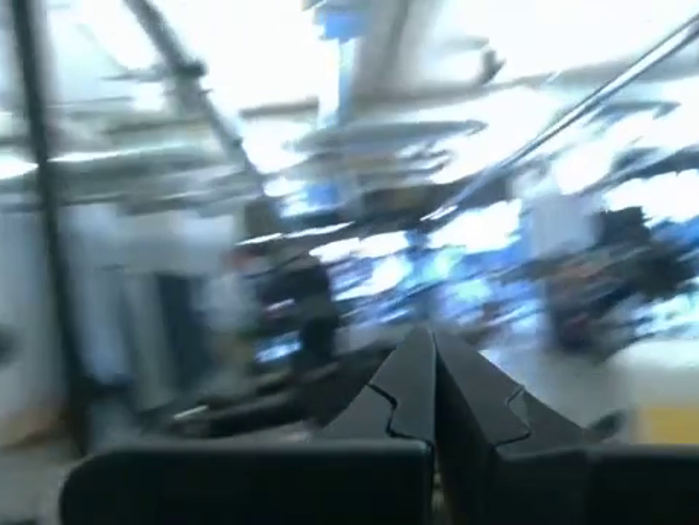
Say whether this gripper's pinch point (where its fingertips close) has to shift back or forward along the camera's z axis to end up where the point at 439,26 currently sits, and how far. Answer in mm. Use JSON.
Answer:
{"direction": "forward", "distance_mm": 3716}

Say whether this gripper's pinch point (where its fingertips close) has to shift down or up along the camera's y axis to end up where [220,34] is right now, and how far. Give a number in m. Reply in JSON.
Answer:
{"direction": "up", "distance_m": 1.759}

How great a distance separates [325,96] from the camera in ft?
13.966

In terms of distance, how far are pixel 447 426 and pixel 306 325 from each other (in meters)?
0.519

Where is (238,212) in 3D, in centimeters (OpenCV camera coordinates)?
(-102.8, -46.8, 453.2)

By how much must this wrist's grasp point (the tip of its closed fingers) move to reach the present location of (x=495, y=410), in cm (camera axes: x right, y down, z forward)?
(0.1, 0.2, -4.2)

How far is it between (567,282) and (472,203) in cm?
117.9

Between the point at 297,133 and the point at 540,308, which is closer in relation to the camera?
the point at 540,308

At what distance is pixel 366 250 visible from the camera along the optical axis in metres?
4.562

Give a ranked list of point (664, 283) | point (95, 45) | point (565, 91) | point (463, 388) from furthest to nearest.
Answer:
point (565, 91), point (664, 283), point (95, 45), point (463, 388)

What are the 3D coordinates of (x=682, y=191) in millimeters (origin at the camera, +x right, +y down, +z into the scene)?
(3042, -646, 4035)

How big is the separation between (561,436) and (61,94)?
15.192 ft

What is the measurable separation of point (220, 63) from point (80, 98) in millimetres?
1127

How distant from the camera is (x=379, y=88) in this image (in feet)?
13.912

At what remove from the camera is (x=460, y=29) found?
3.853 metres

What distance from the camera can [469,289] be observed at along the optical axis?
4.483 metres

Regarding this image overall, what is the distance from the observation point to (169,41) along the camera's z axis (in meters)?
3.667

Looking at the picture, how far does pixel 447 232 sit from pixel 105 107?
10.368ft

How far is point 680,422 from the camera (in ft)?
0.965

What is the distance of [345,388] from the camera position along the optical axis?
563 mm

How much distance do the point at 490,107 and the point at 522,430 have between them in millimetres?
4891

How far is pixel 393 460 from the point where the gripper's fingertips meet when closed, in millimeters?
75

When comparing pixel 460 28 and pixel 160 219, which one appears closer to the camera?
pixel 460 28

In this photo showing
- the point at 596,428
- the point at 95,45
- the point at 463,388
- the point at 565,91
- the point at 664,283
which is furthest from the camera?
the point at 565,91

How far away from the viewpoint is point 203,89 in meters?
4.027

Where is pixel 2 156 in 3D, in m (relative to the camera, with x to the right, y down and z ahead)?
(-2.633, -0.804, 3.830)

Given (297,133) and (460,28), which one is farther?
(297,133)
